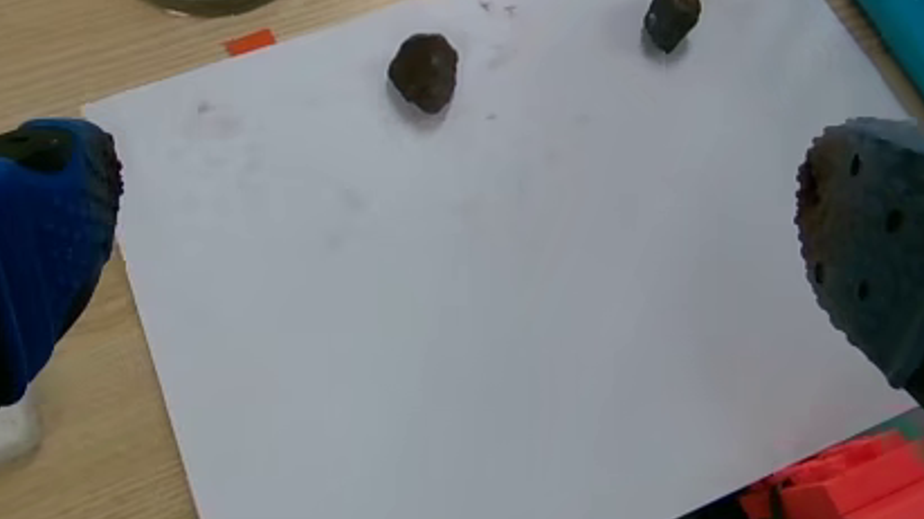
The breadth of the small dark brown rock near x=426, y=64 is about 24 millimeters.
